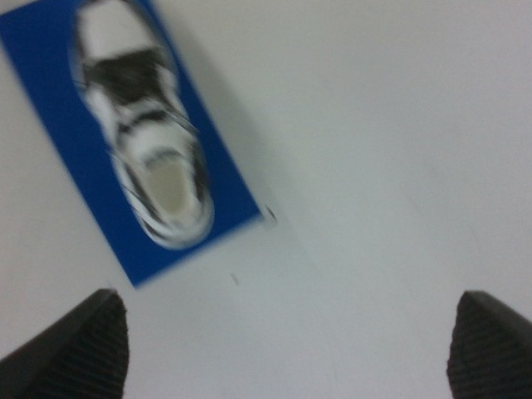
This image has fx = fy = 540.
Find the sneaker. Give the pixel, then the depth in centimetres. Don't guess: give 'absent' if it isn't shown. (140,150), 30.0 centimeters
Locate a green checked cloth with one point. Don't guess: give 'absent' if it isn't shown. absent
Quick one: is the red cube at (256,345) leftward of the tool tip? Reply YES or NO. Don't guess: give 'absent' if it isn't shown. absent
